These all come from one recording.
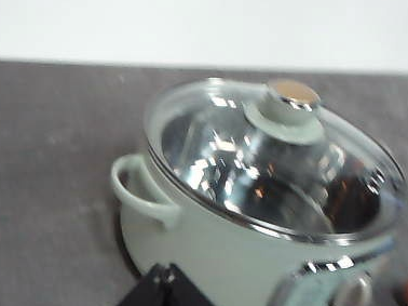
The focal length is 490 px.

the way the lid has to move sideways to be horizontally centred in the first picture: left.
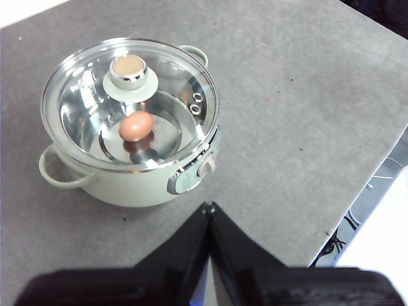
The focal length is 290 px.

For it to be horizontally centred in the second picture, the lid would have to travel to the right.
